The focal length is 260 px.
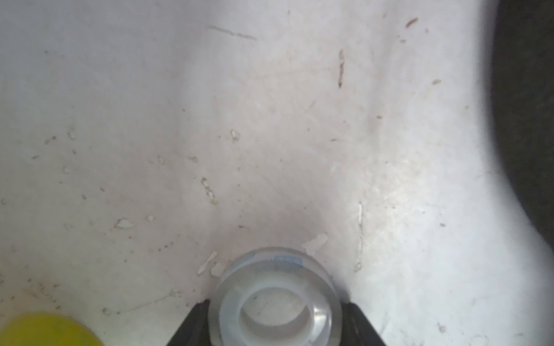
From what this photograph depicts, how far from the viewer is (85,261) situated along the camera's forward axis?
0.097 meters

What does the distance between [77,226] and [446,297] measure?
135 mm

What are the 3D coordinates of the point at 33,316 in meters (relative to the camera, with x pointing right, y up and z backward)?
(-0.094, -0.052, -0.102)

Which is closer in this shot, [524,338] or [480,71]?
[480,71]

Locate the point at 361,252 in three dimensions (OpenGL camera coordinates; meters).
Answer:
(0.030, -0.026, -0.091)

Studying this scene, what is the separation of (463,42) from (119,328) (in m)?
0.151

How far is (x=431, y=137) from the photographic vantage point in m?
0.081

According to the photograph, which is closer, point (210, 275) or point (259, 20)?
point (259, 20)

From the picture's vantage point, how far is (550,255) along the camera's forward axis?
0.089 meters

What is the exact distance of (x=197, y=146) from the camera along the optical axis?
8.5cm

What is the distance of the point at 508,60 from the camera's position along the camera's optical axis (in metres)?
0.069

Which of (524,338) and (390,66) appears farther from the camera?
(524,338)

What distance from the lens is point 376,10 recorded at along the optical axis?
73 mm

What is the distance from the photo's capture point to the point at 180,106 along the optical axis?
8.2 centimetres

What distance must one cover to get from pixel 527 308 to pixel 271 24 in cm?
12.8

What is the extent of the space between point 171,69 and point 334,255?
0.078 meters

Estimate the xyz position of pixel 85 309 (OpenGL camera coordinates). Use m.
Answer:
(-0.074, -0.050, -0.102)

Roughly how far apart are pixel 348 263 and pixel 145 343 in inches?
3.38

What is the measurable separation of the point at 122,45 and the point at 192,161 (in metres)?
0.038

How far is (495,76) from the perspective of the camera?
7.4 cm

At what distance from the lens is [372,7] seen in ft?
0.240
